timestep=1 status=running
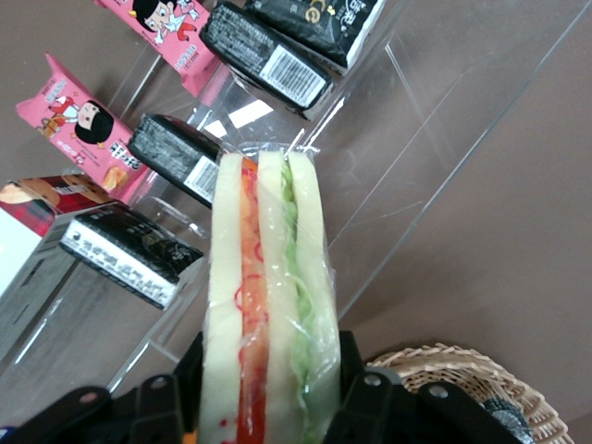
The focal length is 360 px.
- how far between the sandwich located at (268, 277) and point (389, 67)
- ~25.8 cm
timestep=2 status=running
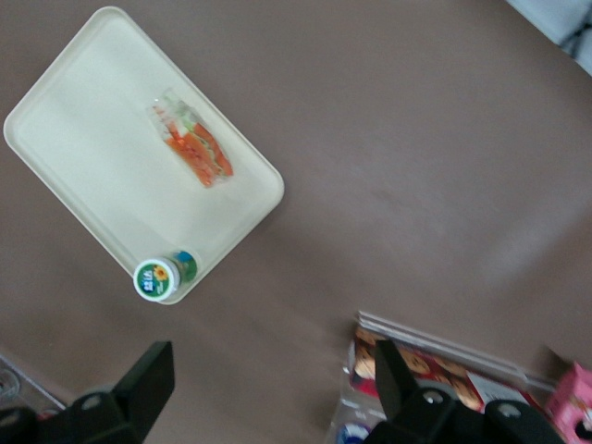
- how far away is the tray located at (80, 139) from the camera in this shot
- ~53.1 cm
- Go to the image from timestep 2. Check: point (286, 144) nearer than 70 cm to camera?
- Yes
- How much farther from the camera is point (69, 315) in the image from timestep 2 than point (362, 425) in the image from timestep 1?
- 47.6 cm
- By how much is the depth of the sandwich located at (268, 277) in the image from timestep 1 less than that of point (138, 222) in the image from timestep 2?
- 39.0 cm
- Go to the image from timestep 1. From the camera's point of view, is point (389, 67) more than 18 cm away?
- Yes
